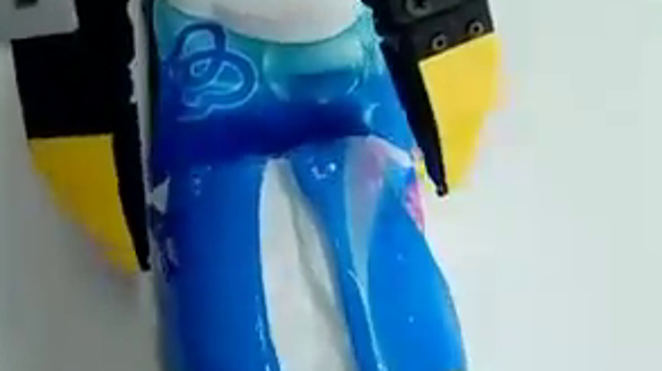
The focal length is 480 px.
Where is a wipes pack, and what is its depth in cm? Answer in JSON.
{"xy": [312, 338], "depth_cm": 11.5}
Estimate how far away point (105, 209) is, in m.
0.101
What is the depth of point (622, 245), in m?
0.201
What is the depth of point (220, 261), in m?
0.122
